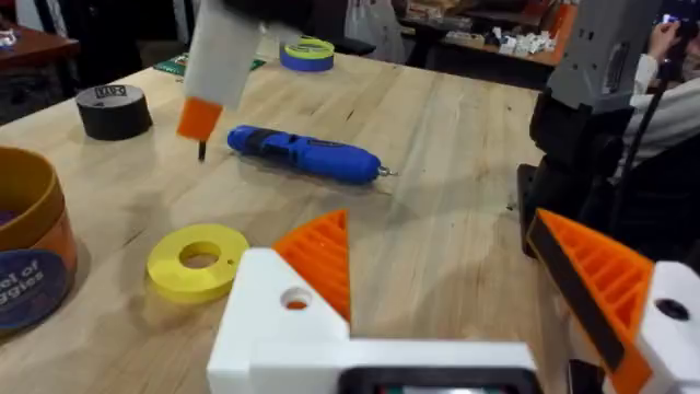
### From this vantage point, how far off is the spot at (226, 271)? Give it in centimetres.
35.1 centimetres

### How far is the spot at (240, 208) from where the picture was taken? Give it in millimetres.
452 millimetres

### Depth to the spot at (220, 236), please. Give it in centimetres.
38.6 centimetres

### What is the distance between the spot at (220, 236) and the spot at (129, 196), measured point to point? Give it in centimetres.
14.4 centimetres

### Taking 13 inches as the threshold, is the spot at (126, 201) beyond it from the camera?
yes

